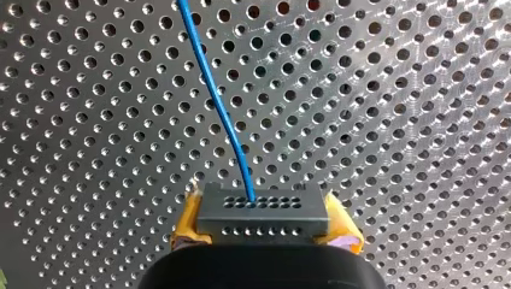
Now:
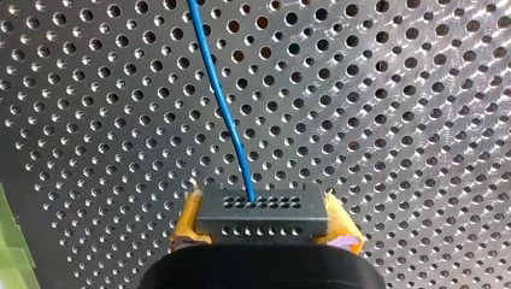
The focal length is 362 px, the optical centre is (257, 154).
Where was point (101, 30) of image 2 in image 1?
[87, 19]
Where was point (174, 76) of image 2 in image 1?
[162, 67]
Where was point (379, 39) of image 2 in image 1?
[371, 30]
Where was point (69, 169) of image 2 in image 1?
[53, 163]
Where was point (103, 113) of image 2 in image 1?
[89, 105]
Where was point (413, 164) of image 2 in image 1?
[405, 157]
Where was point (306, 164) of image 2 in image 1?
[297, 158]
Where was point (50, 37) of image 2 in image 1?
[33, 26]
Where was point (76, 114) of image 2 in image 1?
[61, 106]
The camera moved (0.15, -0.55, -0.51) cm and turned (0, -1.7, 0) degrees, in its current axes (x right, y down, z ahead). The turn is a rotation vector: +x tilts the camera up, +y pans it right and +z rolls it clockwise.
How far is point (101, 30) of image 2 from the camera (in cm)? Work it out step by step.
In image 1: (87, 19)
Lens distortion: small
Without the rotation = (87, 19) rotated by (0, 1.7, 0) degrees = (100, 21)
Shift in y = 21 - 30 = -9 px, too small to triangulate
Depth ≈ 25.7 cm
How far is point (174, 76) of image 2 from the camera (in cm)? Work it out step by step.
In image 1: (162, 67)
Lens distortion: small
Without the rotation = (162, 67) rotated by (0, 1.7, 0) degrees = (173, 68)
Shift in y = 68 - 76 = -8 px, too small to triangulate
Depth ≈ 27.4 cm
